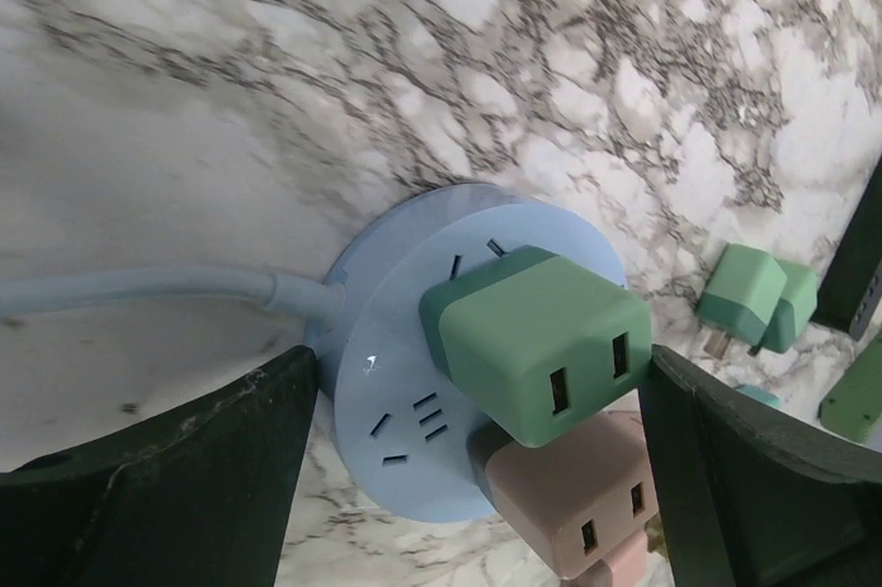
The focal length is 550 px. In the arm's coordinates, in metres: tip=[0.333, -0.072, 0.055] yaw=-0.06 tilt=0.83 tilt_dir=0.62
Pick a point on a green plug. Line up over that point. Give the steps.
Green plug: pixel (537, 330)
Spot straight below the gripper: (481, 358)
Gap right in the image: about -0.004 m
Gap up in the image: about 0.020 m
Image right, in the arm's axes = (cos(yaw), sin(yaw)) = (cos(-0.06), sin(-0.06)) = (0.998, -0.060)
Image up, in the arm's axes = (-sin(yaw), cos(yaw)) = (0.060, 0.998)
Move = gap right * image right + gap up * image up = -0.004 * (0.998, -0.060) + 0.020 * (0.060, 0.998) = (-0.003, 0.020) m
Goal = tip + move = (0.333, -0.072) + (-0.003, 0.020) = (0.330, -0.052) m
Distance to move = sqrt((-0.003)^2 + 0.020^2) = 0.02022 m
Already lined up (within 0.02 m)? 0.02022 >= 0.02, so no
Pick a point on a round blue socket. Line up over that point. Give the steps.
Round blue socket: pixel (400, 419)
Spot straight below the gripper: (481, 358)
Gap right in the image: about -0.019 m
Gap up in the image: about -0.017 m
Image right, in the arm's axes = (cos(yaw), sin(yaw)) = (cos(-0.06), sin(-0.06)) = (0.998, -0.060)
Image up, in the arm's axes = (-sin(yaw), cos(yaw)) = (0.060, 0.998)
Move = gap right * image right + gap up * image up = -0.019 * (0.998, -0.060) + (-0.017) * (0.060, 0.998) = (-0.020, -0.016) m
Goal = tip + move = (0.333, -0.072) + (-0.020, -0.016) = (0.313, -0.088) m
Distance to move = sqrt((-0.020)^2 + (-0.016)^2) = 0.026 m
Already lined up (within 0.02 m)? 0.026 >= 0.02, so no
